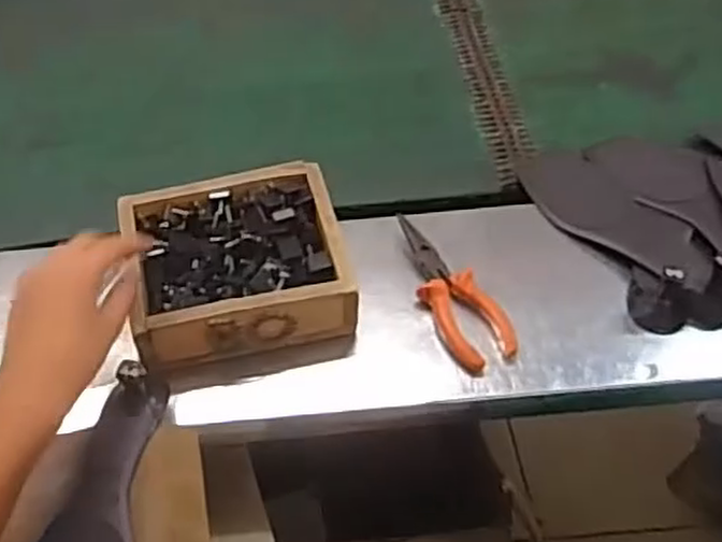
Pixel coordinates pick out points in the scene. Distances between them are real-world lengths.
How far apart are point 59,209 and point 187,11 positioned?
0.323 m

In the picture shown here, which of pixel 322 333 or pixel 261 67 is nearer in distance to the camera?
pixel 322 333

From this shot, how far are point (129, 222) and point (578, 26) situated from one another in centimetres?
58.5

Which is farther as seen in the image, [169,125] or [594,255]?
[169,125]

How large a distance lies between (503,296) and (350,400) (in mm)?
161

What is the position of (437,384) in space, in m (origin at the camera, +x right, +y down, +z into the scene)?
(0.060, 0.095, 0.668)

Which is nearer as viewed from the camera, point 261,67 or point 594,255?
point 594,255

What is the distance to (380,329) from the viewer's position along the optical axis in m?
0.679

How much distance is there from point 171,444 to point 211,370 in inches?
3.07

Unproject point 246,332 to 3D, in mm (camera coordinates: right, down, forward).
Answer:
(-93, 49, 608)

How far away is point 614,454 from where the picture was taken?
146.0cm

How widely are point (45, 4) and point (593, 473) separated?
1186 millimetres

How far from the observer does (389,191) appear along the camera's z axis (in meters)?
0.801

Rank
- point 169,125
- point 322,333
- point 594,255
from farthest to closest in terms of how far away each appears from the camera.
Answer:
point 169,125 → point 594,255 → point 322,333

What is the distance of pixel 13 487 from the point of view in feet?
1.409

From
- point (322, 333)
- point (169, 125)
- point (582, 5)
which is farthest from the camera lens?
point (582, 5)

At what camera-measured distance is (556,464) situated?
1458mm

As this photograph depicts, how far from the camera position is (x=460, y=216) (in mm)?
723

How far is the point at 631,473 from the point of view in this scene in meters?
1.454

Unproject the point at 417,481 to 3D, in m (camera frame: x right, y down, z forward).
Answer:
(0.083, 0.340, 1.285)

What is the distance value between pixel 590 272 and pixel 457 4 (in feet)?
1.363

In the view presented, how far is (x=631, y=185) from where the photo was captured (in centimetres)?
76.0

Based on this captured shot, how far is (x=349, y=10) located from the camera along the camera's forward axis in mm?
951
